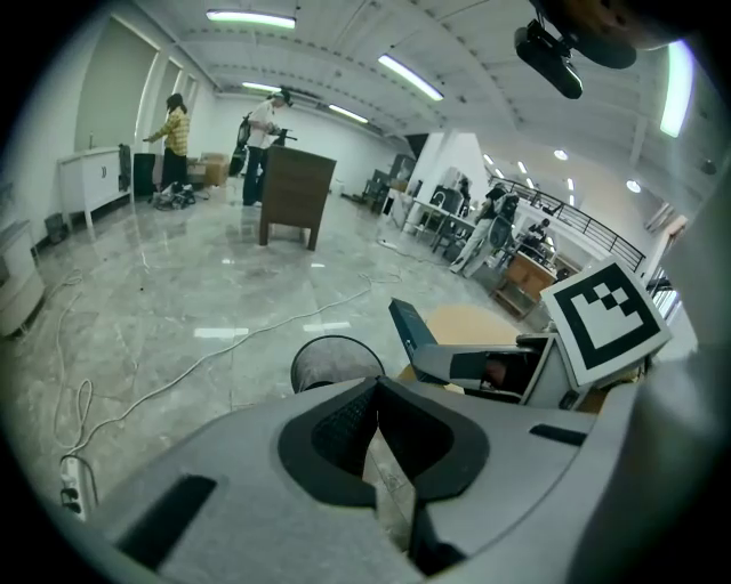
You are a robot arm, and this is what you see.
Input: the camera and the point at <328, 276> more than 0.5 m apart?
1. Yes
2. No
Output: 1
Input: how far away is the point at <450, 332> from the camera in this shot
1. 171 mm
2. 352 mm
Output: 2
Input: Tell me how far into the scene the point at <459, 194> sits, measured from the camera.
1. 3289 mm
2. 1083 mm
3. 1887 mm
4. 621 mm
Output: 1
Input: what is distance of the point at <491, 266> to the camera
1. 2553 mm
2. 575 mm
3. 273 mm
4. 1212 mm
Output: 1
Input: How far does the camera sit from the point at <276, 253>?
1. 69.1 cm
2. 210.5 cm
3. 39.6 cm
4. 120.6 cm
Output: 4
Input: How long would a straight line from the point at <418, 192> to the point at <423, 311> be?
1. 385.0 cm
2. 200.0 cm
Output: 1
